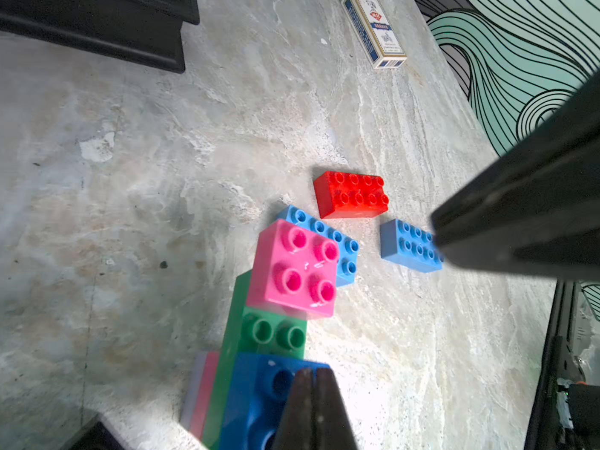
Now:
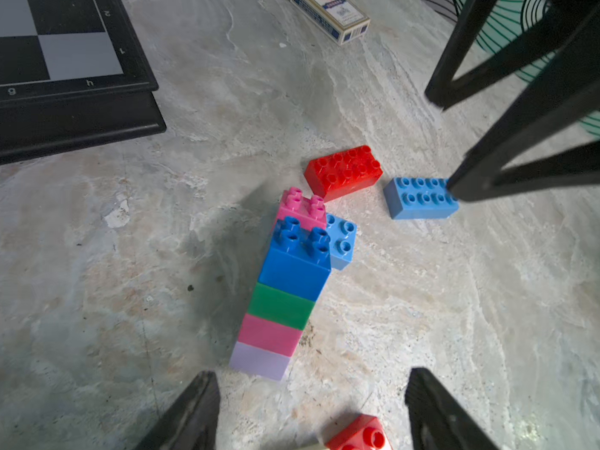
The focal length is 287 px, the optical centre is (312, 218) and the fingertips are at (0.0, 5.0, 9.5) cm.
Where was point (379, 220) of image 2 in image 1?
[370, 254]
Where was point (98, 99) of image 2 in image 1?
[121, 1]
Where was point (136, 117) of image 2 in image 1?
[154, 43]
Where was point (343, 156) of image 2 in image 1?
[359, 179]
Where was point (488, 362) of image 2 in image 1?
[430, 426]
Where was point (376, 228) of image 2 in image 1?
[365, 262]
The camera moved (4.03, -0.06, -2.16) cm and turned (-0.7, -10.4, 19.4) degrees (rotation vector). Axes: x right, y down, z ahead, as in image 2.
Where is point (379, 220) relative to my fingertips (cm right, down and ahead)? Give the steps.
In image 1: (370, 254)
Lens distortion: small
Corrected for the turn = (370, 254) rotated by (0.7, 10.4, -19.4) degrees = (435, 221)
Disparity in x = 435 - 379 = 56 px
Pixels from centre = 435 - 312 = 123 px
Depth = (focal length × move right - pixels from centre × move ahead) / disparity = (287 × 4.03 - 123 × (-2.16)) / 56 = (1156.61 - (-265.68)) / 56 = 1422.29 / 56 = 25.4 cm
Right of the camera = (x - centre x) × depth / focal length = (379 - 312) × 25.4 / 287 = 5.9 cm
Down from the camera = (y - centre y) × depth / focal length = (220 - 218) × 25.4 / 287 = 0.2 cm
Offset = (right, down, depth) - fingertips = (5.9, 0.2, 25.4) - (0.0, 5.0, 9.5) = (5.9, -4.8, 15.9) cm
Would the fingertips close on that exact spot? no
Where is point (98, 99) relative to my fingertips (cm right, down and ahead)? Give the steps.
In image 1: (121, 1)
Lens distortion: small, but non-square pixels can throw off triangulation
Estimated depth ≈ 19.3 cm
Right of the camera ≈ -14.4 cm
Down from the camera ≈ -7.5 cm
Offset = (right, down, depth) - fingertips = (-14.4, -7.5, 19.3) - (0.0, 5.0, 9.5) = (-14.4, -12.5, 9.8) cm
Would the fingertips close on that exact spot? no
